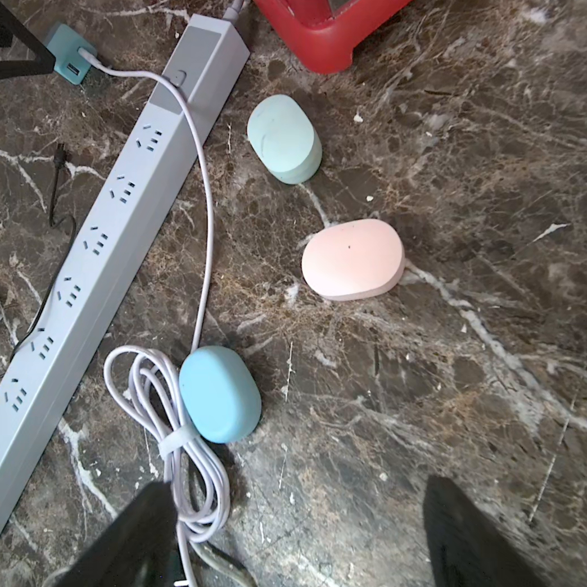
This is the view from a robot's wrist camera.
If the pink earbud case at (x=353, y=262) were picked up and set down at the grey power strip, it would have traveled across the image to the left.
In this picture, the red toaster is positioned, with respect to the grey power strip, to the right.
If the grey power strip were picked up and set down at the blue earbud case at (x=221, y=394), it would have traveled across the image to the right.
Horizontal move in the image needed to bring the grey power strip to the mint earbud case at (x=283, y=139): right.
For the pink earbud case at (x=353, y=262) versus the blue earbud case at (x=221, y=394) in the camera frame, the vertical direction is up.
